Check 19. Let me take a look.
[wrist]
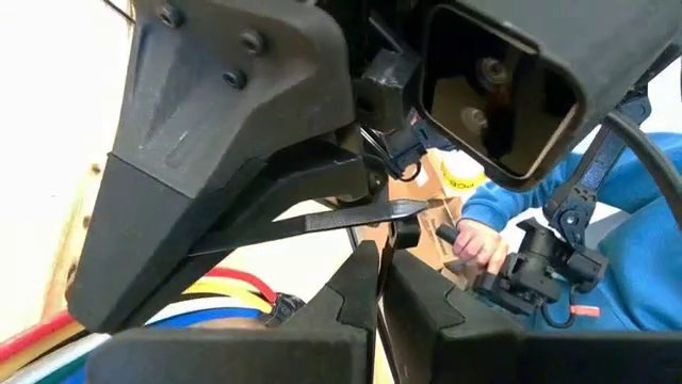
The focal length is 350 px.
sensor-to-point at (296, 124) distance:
0.078 m
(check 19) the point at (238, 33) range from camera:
0.072 m
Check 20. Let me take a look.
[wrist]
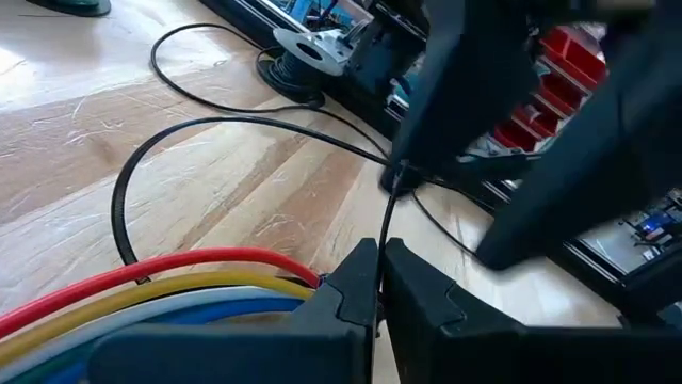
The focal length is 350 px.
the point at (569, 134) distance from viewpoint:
0.069 m
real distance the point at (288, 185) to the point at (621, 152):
0.174 m
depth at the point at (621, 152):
0.063 m
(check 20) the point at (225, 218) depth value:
0.167 m
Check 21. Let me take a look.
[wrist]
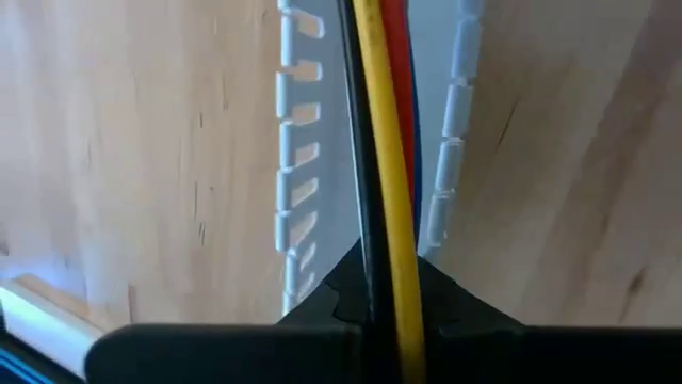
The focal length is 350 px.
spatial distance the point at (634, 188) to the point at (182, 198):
0.203 m
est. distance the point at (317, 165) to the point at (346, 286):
0.090 m
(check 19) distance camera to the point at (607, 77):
0.073 m
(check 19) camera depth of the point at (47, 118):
0.139 m
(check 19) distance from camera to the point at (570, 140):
0.085 m
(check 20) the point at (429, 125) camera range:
0.102 m
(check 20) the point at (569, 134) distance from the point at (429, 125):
0.040 m
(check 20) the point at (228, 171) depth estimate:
0.193 m
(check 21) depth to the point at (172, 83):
0.171 m
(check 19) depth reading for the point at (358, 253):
0.094 m
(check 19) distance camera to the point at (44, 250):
0.115 m
